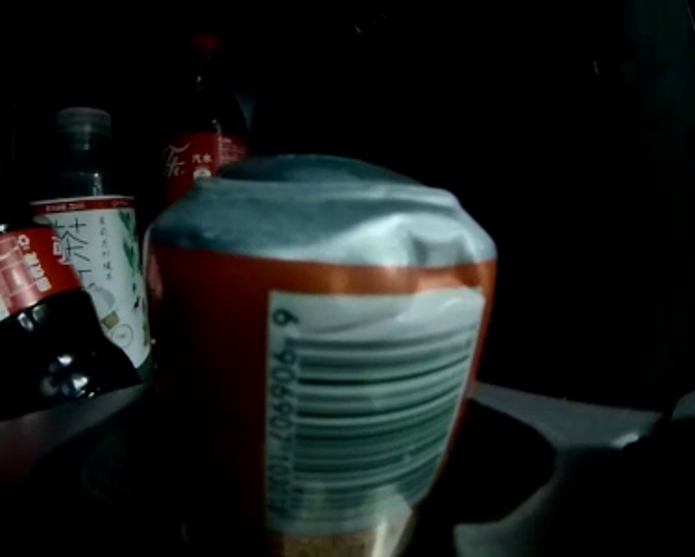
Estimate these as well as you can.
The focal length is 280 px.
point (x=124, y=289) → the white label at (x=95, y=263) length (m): 0.024
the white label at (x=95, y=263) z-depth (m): 0.113
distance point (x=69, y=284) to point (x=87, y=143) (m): 0.090
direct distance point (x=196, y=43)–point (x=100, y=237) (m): 0.145
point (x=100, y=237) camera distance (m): 0.114
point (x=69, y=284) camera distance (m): 0.086
